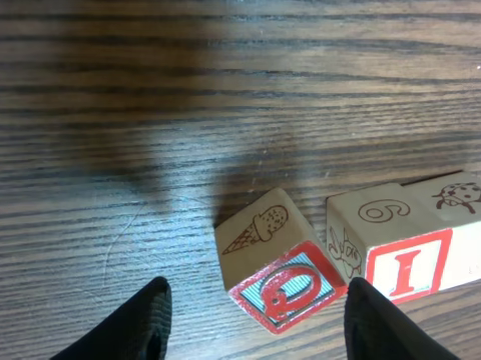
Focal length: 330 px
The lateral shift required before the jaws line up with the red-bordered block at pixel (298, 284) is 14 millimeters right.
